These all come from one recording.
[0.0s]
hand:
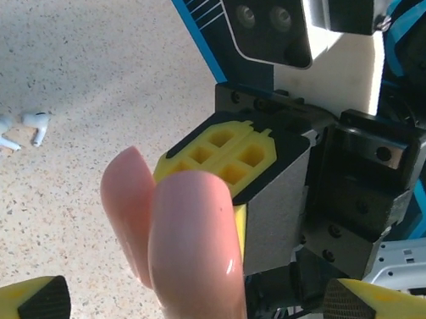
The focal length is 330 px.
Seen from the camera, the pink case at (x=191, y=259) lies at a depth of 6.2 cm.
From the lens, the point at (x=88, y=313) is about 27.6 cm away.
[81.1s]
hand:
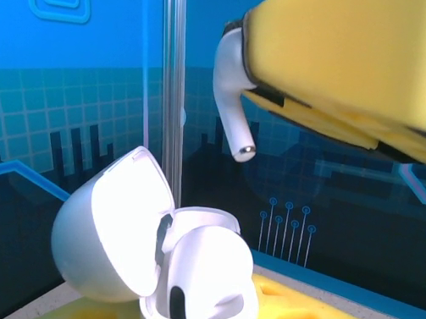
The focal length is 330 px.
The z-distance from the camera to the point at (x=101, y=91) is 63.1 cm.
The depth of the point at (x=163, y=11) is 73.9 cm.
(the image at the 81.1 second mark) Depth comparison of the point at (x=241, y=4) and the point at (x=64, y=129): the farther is the point at (x=241, y=4).
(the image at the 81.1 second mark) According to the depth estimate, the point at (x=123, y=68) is 67.0 cm from the camera.
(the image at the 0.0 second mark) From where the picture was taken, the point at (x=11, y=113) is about 28.6 cm away.
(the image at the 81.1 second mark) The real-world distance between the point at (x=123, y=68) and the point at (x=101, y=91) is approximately 7.6 cm.
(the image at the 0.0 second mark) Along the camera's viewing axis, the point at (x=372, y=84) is 13.9 cm out.
